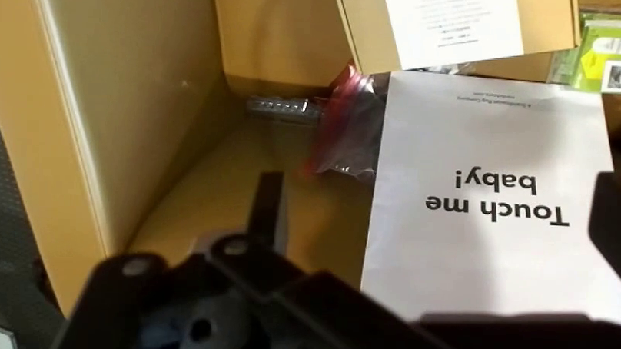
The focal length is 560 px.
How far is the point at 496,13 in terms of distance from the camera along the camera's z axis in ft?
1.757

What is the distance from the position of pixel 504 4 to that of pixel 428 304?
0.292 meters

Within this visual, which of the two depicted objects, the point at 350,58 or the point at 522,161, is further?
the point at 350,58

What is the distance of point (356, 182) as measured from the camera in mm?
607

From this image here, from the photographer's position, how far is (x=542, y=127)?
22.12 inches

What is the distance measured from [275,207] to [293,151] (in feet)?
1.780

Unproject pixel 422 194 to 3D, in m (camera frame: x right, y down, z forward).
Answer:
(0.107, 0.018, 0.536)

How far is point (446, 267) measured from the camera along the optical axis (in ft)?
1.616

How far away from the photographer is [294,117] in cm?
71.6

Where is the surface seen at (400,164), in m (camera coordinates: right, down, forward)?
(0.090, -0.010, 0.556)

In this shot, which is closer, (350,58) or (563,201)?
(563,201)

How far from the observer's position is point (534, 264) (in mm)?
485

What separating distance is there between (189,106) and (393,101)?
257mm

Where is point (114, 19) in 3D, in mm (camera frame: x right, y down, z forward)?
(-191, -152, 553)

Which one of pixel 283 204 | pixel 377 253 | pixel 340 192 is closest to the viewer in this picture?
pixel 283 204

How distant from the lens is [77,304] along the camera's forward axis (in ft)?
0.331

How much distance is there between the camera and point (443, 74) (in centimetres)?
62.0

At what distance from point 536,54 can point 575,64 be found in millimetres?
40

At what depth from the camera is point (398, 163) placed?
0.557 meters

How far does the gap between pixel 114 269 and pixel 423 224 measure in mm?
434

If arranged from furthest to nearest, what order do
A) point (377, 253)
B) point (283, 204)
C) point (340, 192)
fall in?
point (340, 192), point (377, 253), point (283, 204)

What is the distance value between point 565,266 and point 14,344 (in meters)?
2.057

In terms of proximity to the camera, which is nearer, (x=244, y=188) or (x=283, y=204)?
(x=283, y=204)
